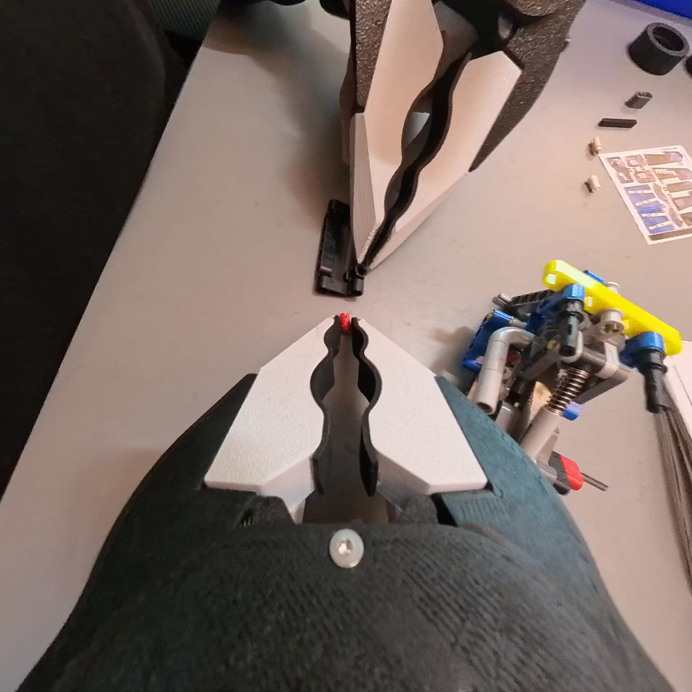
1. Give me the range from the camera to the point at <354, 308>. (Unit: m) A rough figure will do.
Close to 0.16 meters.
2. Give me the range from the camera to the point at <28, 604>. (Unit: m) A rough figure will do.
Close to 0.11 meters.
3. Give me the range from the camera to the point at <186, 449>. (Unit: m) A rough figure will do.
Close to 0.07 meters.
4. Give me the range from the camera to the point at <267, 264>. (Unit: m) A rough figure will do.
Close to 0.16 meters.
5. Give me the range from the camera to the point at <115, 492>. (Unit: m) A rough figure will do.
Close to 0.12 meters.
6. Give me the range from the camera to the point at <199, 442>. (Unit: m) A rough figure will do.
Close to 0.07 meters.
